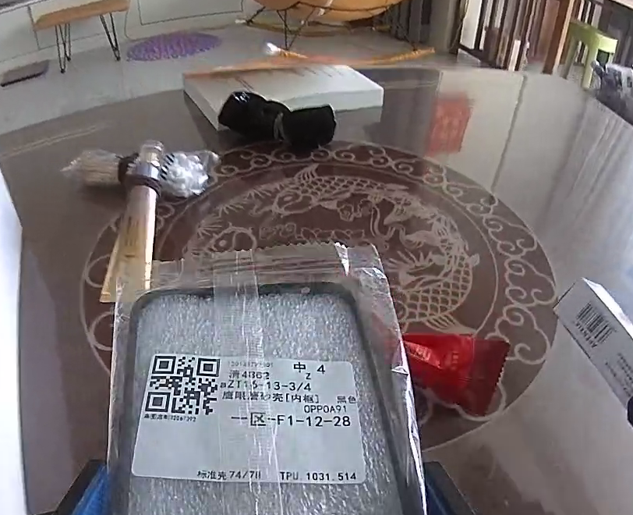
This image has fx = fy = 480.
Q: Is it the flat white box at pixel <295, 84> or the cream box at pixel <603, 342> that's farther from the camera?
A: flat white box
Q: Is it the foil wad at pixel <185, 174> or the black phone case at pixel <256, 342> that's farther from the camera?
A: foil wad
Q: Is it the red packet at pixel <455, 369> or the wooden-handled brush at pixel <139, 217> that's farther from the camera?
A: wooden-handled brush
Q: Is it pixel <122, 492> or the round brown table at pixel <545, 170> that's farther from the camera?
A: round brown table at pixel <545, 170>
